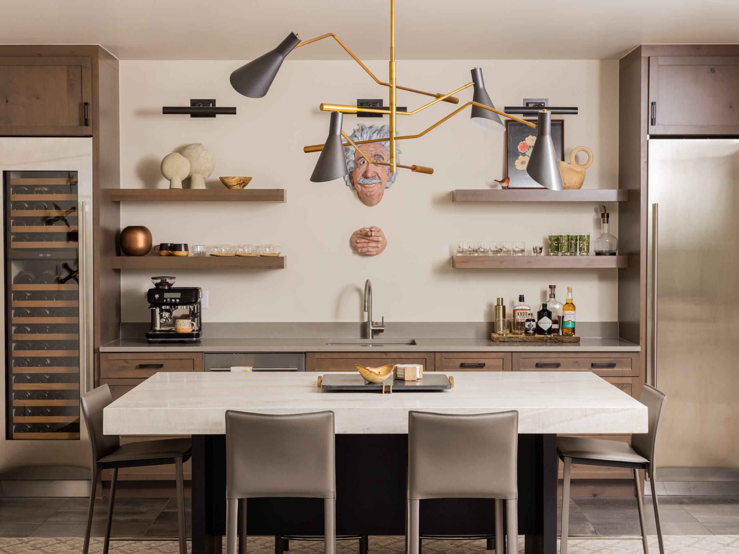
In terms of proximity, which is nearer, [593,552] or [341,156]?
[341,156]

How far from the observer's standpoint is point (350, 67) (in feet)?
13.8

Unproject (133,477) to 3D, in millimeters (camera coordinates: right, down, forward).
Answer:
(-1405, 1197, 3754)

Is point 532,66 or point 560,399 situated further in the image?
point 532,66

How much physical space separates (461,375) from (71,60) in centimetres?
296

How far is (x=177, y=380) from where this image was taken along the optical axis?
2.78 meters

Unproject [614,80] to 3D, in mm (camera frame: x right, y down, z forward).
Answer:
(1632, -1311, 4196)

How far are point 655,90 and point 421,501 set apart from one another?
282 cm

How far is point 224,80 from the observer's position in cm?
419

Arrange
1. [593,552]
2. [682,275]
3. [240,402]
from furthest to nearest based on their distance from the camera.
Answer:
[682,275] → [593,552] → [240,402]

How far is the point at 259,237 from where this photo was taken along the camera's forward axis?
424 centimetres

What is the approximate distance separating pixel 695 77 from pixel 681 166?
0.54m

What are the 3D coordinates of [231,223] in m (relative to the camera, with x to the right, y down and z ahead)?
(-0.93, -0.36, 4.24)

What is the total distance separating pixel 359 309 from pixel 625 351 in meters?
1.69

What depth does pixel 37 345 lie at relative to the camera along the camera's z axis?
3787 millimetres

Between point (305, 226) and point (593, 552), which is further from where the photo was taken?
point (305, 226)

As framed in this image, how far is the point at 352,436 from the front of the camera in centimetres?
257

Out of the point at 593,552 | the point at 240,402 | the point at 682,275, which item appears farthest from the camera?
the point at 682,275

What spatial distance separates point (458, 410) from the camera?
224 centimetres

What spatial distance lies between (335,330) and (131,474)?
153cm

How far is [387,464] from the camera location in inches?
102

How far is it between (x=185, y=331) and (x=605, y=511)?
8.90 feet

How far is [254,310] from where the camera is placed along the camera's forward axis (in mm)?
4269
